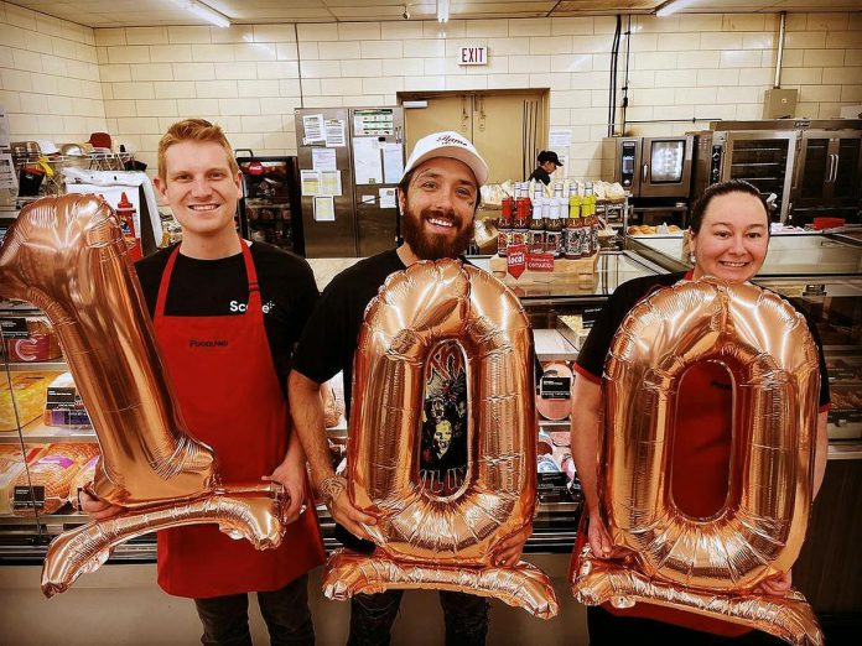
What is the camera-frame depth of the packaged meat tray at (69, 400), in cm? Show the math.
Edges: (66, 372), (66, 426)
Physical size across the view ≈ 17.7 cm
Apparent size = 426 − 372 = 54 px
Focal length ≈ 590 px
Distance = focal length × physical size / apparent size = 590 × 17.7 / 54 = 193.4 cm
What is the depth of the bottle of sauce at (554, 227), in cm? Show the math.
Edges: (554, 197), (555, 256)
Physical size across the view ≈ 20.9 cm
Apparent size = √((555 − 554)² + (256 − 197)²) = 59 px
Distance = focal length × physical size / apparent size = 590 × 20.9 / 59 = 209.0 cm
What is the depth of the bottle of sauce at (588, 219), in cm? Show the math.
Edges: (587, 182), (591, 254)
Physical size across the view ≈ 25.9 cm
Apparent size = √((591 − 587)² + (254 − 182)²) = 72 px
Distance = focal length × physical size / apparent size = 590 × 25.9 / 72 = 212.2 cm
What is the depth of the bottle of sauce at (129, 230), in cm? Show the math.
Edges: (121, 192), (141, 257)
Physical size across the view ≈ 28.3 cm
Apparent size = √((141 − 121)² + (257 − 192)²) = 68 px
Distance = focal length × physical size / apparent size = 590 × 28.3 / 68 = 245.5 cm
